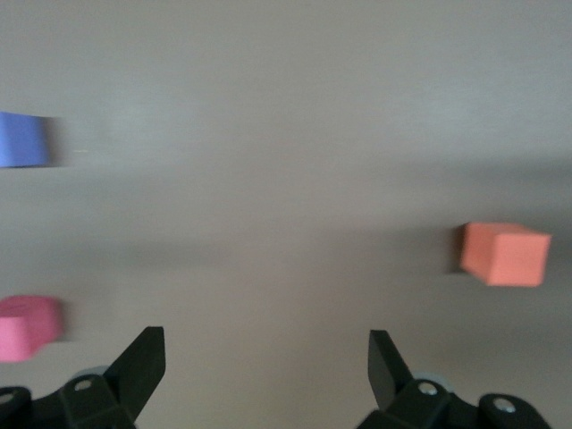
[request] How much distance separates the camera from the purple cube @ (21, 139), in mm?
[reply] 392 millimetres
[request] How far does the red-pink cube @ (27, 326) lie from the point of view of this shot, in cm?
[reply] 42.2 centimetres
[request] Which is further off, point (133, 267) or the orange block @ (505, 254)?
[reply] point (133, 267)
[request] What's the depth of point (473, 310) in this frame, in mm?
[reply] 463 millimetres
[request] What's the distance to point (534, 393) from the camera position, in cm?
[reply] 48.6 centimetres
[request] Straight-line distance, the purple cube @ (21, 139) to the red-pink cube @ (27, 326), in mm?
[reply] 225 millimetres
